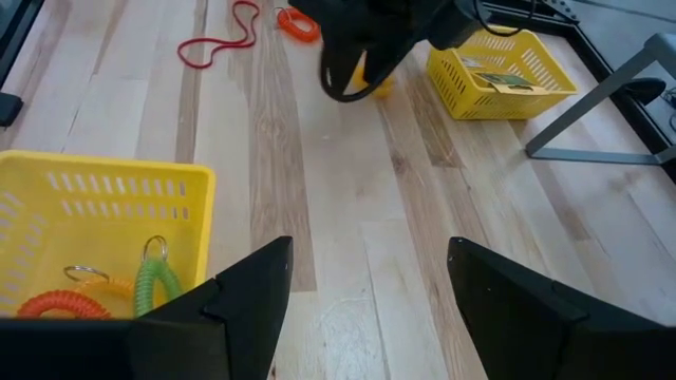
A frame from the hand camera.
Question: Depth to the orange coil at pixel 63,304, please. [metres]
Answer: 0.176

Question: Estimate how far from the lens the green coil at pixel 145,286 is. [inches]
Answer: 7.7

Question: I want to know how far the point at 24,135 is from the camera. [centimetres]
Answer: 25.0

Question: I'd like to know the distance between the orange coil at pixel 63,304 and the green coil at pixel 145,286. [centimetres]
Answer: 3.7

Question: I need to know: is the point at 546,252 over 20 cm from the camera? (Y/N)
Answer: Y

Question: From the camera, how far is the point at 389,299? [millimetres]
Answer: 259

